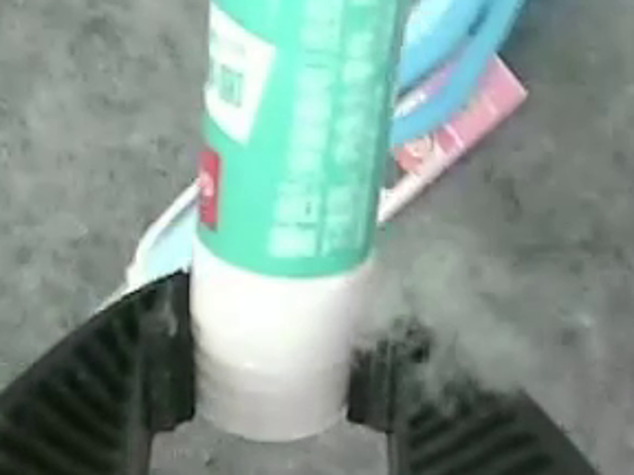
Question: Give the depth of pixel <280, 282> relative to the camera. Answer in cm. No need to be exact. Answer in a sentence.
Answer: Pixel <280, 282> appears at a camera distance of 11 cm.

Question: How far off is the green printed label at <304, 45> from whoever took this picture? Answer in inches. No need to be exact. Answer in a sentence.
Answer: The distance from the camera to the green printed label at <304, 45> is 4 in.

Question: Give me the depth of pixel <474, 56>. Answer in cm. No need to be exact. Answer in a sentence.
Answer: Pixel <474, 56> sits 21 cm from the camera.

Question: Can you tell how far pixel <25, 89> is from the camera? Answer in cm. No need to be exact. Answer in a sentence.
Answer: The depth of pixel <25, 89> is 21 cm.

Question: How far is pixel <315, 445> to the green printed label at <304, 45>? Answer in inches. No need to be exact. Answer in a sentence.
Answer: From pixel <315, 445> to the green printed label at <304, 45> it is 6 in.

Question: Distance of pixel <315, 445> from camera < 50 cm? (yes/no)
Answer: Yes

